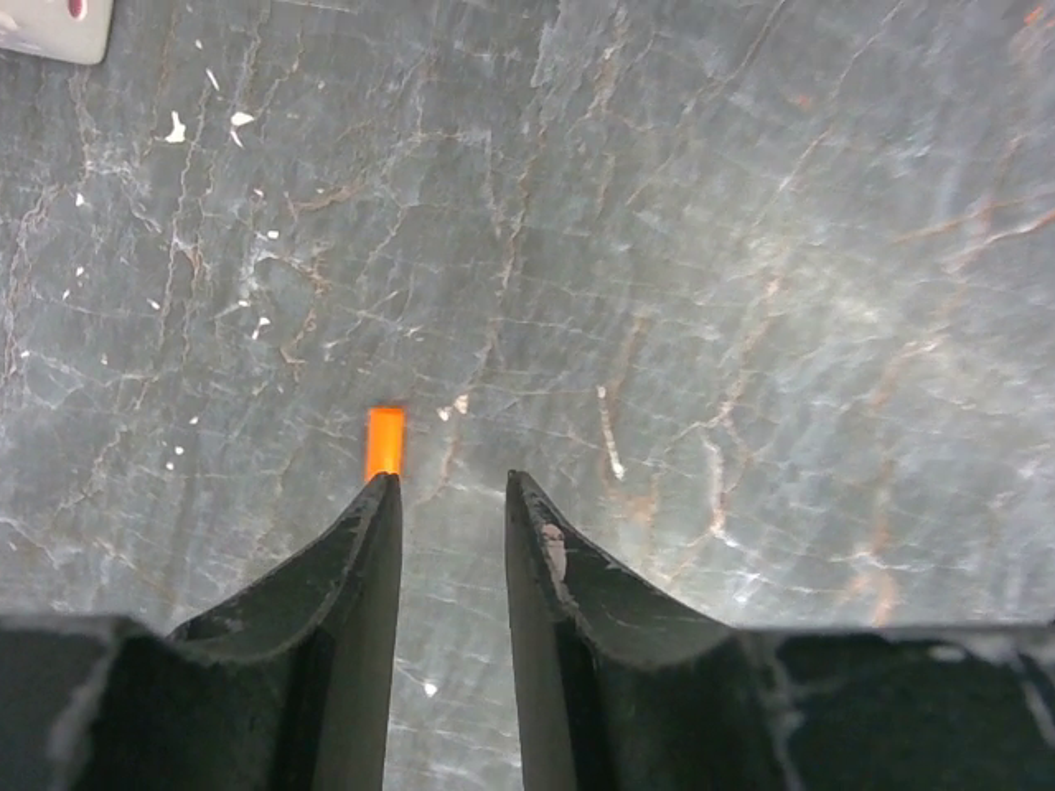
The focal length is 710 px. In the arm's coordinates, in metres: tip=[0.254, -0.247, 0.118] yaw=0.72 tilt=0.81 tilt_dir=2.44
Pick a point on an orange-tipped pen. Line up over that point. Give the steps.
Orange-tipped pen: at (389, 419)
Where the gripper would land: (500, 423)
Gap right in the image ≈ -0.039 m
Gap up in the image ≈ 0.002 m
Image right, in the arm's axes = (cos(yaw), sin(yaw)) = (cos(0.72), sin(0.72)) = (0.752, 0.659)
Image up, in the arm's axes = (-sin(yaw), cos(yaw)) = (-0.659, 0.752)
Move = gap right × image right + gap up × image up = -0.039 × (0.752, 0.659) + 0.002 × (-0.659, 0.752) = (-0.031, -0.024) m
Goal = tip + move = (0.254, -0.247) + (-0.031, -0.024) = (0.223, -0.271) m
Distance to move = √((-0.031)² + (-0.024)²) = 0.039 m
Lined up already (within 0.02 m)? 0.039 ≥ 0.02, so no
